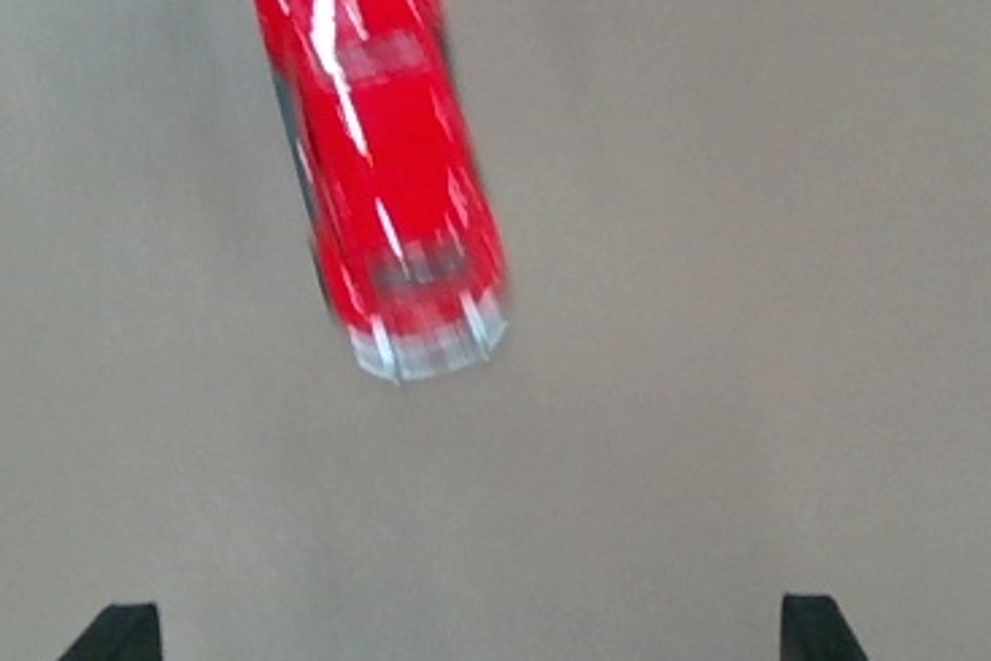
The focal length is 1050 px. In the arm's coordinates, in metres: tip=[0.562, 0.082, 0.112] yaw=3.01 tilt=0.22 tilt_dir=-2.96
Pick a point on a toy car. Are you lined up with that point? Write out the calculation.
Toy car: at (392, 225)
Going straight down, the gripper lands at: (416, 453)
Error right in the picture ≈ -0.008 m
Error up in the picture ≈ 0.060 m
Picture right, in the arm's axes = (cos(yaw), sin(yaw)) = (cos(3.01), sin(3.01)) = (-0.991, 0.131)
Picture up, in the arm's axes = (-sin(yaw), cos(yaw)) = (-0.131, -0.991)
Move = error right × picture right + error up × picture up = -0.008 × (-0.991, 0.131) + 0.060 × (-0.131, -0.991) = (0.000, -0.061) m
Target = tip + move = (0.562, 0.082) + (0.000, -0.061) = (0.562, 0.021) m
Distance to move = √(0.000² + (-0.061)²) = 0.061 m
Lined up (within 0.02 m)? 0.061 ≥ 0.02, so no
